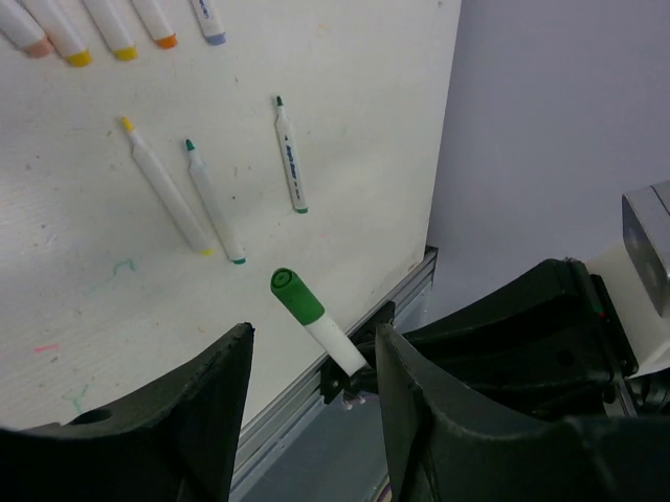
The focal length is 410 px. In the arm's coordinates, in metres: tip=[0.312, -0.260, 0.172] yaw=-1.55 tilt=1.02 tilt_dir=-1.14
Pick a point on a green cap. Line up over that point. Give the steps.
Green cap: at (287, 287)
Going straight down, the gripper lands at: (82, 220)
Offset right in the image ≈ 0.010 m
Offset up in the image ≈ 0.001 m
Image right, in the arm's axes = (cos(yaw), sin(yaw)) = (cos(-1.55), sin(-1.55)) = (0.021, -1.000)
Image up, in the arm's axes = (-sin(yaw), cos(yaw)) = (1.000, 0.021)
Move = offset right × image right + offset up × image up = 0.010 × (0.021, -1.000) + 0.001 × (1.000, 0.021) = (0.001, -0.010) m
Target = tip + move = (0.312, -0.260) + (0.001, -0.010) = (0.313, -0.270) m
Distance to move = √(0.001² + (-0.010)²) = 0.010 m
Lined up before moving (within 0.02 m)? 0.010 < 0.02, so yes
